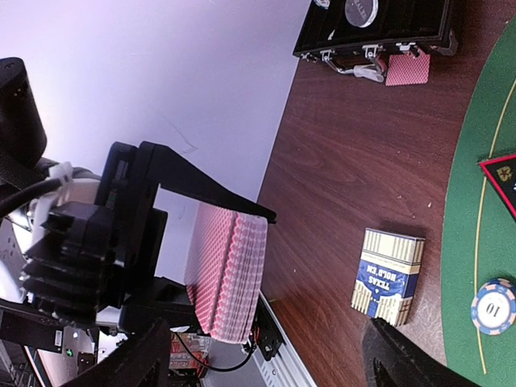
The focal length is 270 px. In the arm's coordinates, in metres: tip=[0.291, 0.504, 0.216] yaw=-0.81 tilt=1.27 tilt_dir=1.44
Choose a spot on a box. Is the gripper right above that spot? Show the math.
Box: pixel (389, 266)
Going straight down, the gripper lands at: (474, 296)
Gap right in the picture ≈ -0.077 m
Gap up in the picture ≈ 0.043 m
Picture right, in the arm's axes = (cos(yaw), sin(yaw)) = (cos(-0.81), sin(-0.81)) = (0.689, -0.724)
Picture up, in the arm's axes = (-sin(yaw), cos(yaw)) = (0.724, 0.689)
Move = gap right · picture right + gap up · picture up = -0.077 · (0.689, -0.724) + 0.043 · (0.724, 0.689) = (-0.022, 0.085) m
New position = tip + move = (0.291, 0.504) + (-0.022, 0.085) = (0.269, 0.589) m
Distance to move = √((-0.022)² + 0.085²) = 0.088 m
Lined up (within 0.02 m)? 0.088 ≥ 0.02, so no
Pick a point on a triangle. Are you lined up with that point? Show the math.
Triangle: pixel (498, 169)
Going straight down, the gripper lands at: (474, 296)
Gap right in the picture ≈ 0.051 m
Gap up in the picture ≈ 0.091 m
Picture right, in the arm's axes = (cos(yaw), sin(yaw)) = (cos(-0.81), sin(-0.81)) = (0.689, -0.724)
Picture up, in the arm's axes = (-sin(yaw), cos(yaw)) = (0.724, 0.689)
Move = gap right · picture right + gap up · picture up = 0.051 · (0.689, -0.724) + 0.091 · (0.724, 0.689) = (0.101, 0.026) m
New position = tip + move = (0.291, 0.504) + (0.101, 0.026) = (0.392, 0.530) m
Distance to move = √(0.101² + 0.026²) = 0.104 m
Lined up (within 0.02 m)? 0.104 ≥ 0.02, so no
